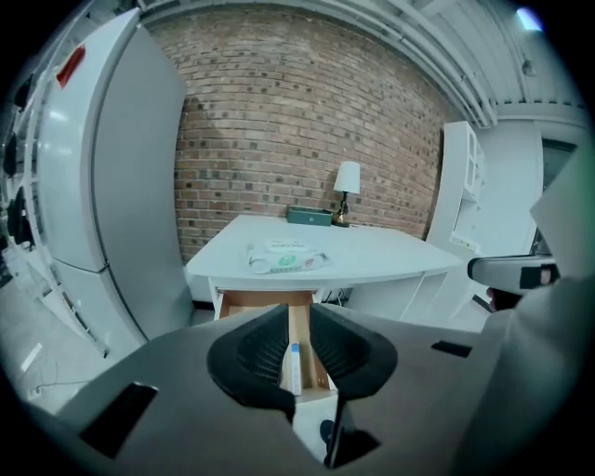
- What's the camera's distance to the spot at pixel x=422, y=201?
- ~44.7 in
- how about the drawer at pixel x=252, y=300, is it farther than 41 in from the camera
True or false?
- false
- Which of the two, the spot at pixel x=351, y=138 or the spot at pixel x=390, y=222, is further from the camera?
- the spot at pixel x=390, y=222
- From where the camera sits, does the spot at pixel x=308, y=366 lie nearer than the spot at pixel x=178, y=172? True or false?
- true
